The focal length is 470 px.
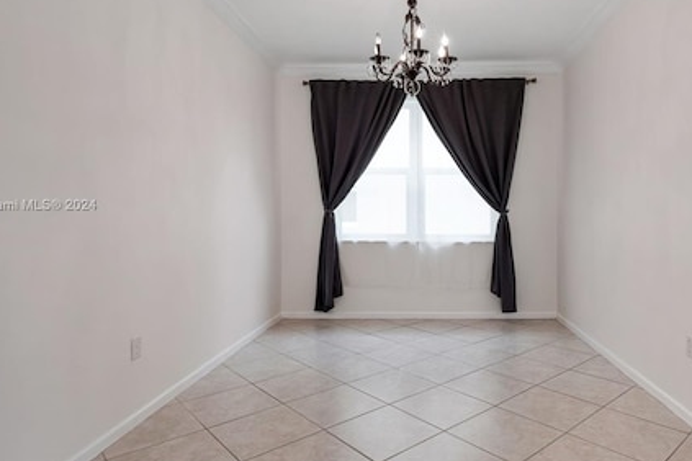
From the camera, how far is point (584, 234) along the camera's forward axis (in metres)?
3.81

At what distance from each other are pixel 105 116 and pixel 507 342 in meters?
3.32

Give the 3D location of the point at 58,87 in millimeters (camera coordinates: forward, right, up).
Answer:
(2078, -1164, 597)

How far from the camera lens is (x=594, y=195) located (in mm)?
3580

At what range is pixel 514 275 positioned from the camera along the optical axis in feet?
15.0

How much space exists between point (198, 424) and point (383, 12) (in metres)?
2.96

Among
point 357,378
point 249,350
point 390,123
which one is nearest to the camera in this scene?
point 357,378

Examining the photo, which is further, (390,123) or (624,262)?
(390,123)

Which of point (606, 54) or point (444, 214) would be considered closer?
point (606, 54)

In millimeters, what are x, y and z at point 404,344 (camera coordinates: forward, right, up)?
(4018, 529, -968)

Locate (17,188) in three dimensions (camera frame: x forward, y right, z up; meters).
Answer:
(1.92, -1.20, 0.16)

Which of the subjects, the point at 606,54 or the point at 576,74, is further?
the point at 576,74

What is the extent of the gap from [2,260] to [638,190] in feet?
10.7

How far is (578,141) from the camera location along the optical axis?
3963mm

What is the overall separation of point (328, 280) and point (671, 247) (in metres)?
3.16

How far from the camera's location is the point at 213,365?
11.7 feet

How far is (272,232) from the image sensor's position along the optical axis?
480cm

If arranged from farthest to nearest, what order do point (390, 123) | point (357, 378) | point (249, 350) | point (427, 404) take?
point (390, 123)
point (249, 350)
point (357, 378)
point (427, 404)

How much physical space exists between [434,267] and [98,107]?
3.38m

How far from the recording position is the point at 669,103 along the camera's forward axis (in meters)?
2.36

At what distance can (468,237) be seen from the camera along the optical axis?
475 cm

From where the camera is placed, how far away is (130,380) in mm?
2617

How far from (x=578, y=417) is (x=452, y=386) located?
799 millimetres
